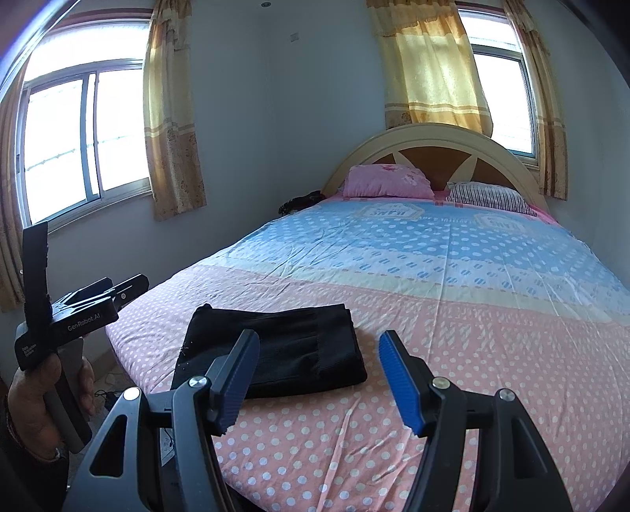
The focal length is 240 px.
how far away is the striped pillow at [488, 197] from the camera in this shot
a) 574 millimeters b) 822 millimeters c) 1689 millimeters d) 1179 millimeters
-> d
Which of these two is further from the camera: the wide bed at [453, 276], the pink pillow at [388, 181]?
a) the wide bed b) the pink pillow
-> b
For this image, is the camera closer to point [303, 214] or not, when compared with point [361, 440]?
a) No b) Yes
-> a
